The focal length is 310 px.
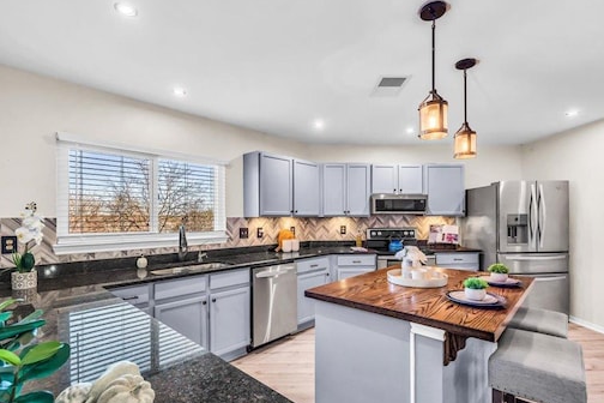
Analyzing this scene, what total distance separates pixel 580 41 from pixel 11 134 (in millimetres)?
4119

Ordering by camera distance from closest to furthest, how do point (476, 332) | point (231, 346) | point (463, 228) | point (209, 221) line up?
point (476, 332) → point (231, 346) → point (209, 221) → point (463, 228)

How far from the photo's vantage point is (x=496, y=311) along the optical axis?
56.5 inches

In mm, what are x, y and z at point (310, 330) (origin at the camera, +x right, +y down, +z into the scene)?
(113, 1606, 3680)

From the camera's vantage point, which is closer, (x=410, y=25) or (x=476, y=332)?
(x=476, y=332)

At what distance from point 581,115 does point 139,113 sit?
190 inches

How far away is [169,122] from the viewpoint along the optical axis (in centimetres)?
331

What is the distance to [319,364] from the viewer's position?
1800mm

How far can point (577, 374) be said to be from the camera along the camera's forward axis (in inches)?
49.4

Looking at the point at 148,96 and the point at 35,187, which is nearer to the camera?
the point at 35,187

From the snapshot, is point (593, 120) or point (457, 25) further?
point (593, 120)

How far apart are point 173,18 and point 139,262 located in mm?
2053

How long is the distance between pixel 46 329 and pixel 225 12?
1837 millimetres

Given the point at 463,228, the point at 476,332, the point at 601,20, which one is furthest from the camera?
the point at 463,228

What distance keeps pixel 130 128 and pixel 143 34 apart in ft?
4.05

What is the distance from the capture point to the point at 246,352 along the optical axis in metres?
3.05

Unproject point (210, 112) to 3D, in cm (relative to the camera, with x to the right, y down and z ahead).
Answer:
(-99, -95, 341)

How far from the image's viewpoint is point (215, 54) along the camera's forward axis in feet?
7.49

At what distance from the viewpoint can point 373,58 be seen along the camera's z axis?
91.7 inches

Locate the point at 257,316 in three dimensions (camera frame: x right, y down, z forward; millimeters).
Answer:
(-461, 1190, 3084)

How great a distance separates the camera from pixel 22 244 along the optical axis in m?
2.34

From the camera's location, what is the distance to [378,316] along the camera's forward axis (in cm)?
157

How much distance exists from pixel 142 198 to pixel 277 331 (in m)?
1.98
